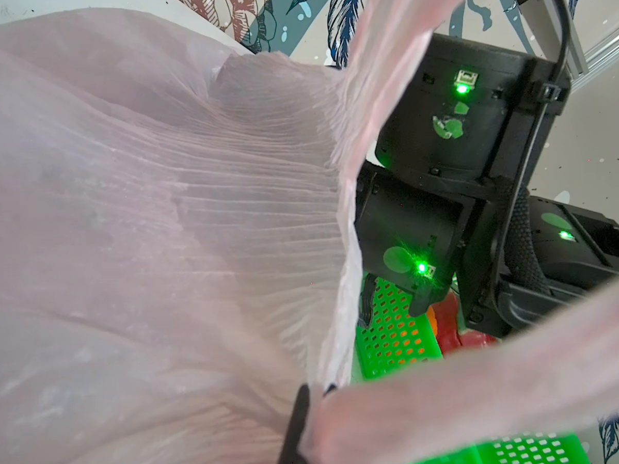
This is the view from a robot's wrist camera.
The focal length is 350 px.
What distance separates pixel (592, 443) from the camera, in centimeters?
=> 66.8
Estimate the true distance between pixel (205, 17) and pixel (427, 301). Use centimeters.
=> 54.7
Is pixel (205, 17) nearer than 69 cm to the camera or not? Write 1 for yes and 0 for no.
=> 1
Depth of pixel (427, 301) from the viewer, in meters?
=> 0.177
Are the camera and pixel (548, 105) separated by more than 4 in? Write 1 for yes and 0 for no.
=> 1
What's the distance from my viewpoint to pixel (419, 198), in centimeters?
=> 16.3
